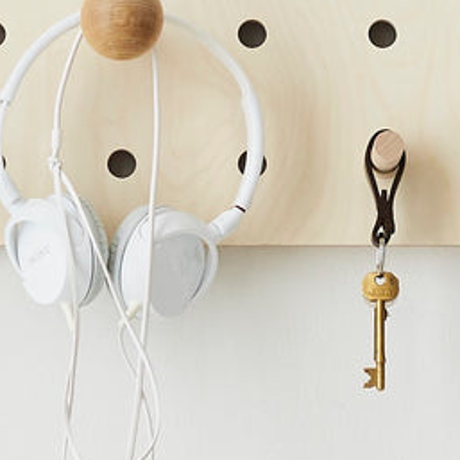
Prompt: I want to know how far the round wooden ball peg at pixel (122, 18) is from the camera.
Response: 932 mm

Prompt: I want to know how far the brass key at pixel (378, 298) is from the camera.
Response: 1002 mm

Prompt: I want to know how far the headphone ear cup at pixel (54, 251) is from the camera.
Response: 969 mm

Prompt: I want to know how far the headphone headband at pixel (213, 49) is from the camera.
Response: 1003 mm

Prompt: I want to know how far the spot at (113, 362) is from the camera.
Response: 1068 mm

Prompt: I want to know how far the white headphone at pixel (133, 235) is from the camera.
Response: 986 mm

